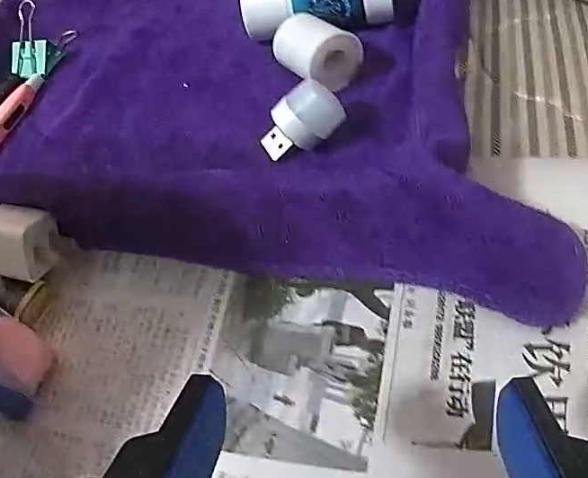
Comparing pixel [87, 126] and pixel [509, 400], the more distant object is pixel [87, 126].
The depth at pixel [562, 37] is ten inches.
By my estimate, pixel [227, 466] is seven inches from the camera.
The estimated depth of pixel [557, 391] from the camera is six inches.
